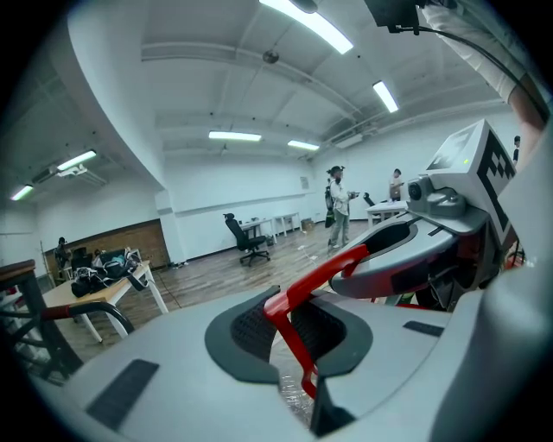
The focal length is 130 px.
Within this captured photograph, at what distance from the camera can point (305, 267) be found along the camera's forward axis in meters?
2.10

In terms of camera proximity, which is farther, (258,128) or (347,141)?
(347,141)

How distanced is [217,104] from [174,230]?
138.23 inches

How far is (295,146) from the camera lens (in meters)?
4.87

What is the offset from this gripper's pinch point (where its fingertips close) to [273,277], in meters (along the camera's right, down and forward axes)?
(-0.119, 0.845, 1.841)

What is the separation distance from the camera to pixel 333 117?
3322 mm

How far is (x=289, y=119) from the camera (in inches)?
130.16

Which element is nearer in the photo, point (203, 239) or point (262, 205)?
point (203, 239)

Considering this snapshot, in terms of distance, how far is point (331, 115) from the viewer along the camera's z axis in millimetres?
3199

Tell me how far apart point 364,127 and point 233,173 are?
14.828 ft

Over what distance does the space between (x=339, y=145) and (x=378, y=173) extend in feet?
5.61

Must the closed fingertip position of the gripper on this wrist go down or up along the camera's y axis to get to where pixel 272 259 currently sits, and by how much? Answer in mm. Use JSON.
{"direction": "down", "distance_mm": 798}

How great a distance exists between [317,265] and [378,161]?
161.18 inches

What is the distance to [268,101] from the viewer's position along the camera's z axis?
8.211ft

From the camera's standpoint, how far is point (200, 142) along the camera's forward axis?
10.608 feet

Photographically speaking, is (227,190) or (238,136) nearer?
(238,136)

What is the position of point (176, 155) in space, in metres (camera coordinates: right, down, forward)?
(-3.224, -2.003, 3.215)

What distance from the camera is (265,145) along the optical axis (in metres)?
4.35

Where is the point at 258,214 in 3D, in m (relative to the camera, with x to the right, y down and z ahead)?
(-0.805, -0.208, 4.815)

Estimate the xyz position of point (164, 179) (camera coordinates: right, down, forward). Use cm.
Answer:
(-335.1, -116.4, 298.6)

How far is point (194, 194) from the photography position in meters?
3.60

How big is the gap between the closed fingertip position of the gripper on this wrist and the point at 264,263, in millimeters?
2661

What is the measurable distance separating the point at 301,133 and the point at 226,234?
426.4 cm

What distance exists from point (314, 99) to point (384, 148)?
8.933ft

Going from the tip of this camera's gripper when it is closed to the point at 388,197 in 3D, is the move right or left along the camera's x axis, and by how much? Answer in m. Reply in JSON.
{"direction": "right", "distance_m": 3.558}
